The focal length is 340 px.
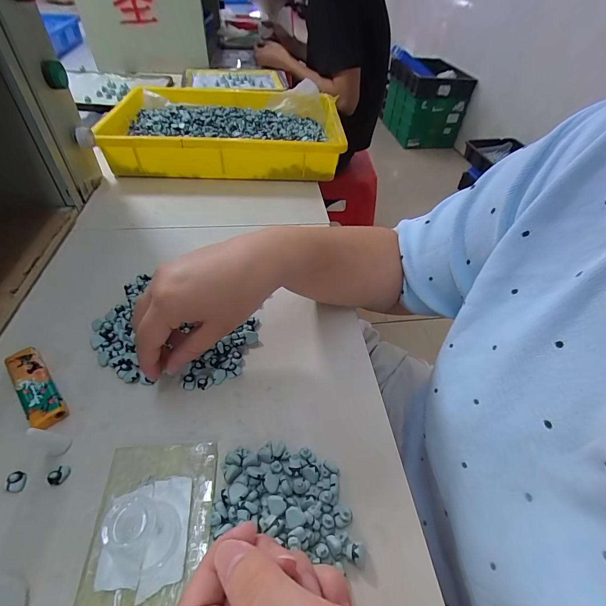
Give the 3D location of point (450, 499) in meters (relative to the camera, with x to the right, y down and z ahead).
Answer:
(0.112, 0.149, 0.256)

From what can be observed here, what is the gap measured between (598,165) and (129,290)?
0.388 m

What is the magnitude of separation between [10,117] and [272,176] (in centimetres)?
31.8

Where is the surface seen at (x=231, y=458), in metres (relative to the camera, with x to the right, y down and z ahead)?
(-0.049, 0.108, 0.234)

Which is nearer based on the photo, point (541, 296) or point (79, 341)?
point (541, 296)

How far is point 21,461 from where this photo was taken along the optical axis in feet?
0.761

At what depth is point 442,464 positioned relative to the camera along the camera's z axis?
0.267m

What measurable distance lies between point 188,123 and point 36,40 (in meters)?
0.268

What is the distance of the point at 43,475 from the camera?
0.748ft

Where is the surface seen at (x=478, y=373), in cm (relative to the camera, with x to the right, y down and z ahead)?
(13.0, 5.3, 25.1)

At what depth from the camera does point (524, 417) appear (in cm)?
22.0

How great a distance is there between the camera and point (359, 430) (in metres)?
0.266

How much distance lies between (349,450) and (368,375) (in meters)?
0.066

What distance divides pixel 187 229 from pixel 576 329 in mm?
408

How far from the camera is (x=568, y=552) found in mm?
181

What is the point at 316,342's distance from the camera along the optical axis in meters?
0.315

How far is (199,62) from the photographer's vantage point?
1093mm

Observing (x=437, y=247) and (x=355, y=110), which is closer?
(x=437, y=247)

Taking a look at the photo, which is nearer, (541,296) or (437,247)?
(541,296)

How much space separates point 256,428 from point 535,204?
249 millimetres

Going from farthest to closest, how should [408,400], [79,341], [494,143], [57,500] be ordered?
[494,143] > [408,400] > [79,341] > [57,500]

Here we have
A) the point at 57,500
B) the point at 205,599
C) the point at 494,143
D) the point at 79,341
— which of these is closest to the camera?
the point at 205,599

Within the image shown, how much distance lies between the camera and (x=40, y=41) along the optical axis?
14.99 inches
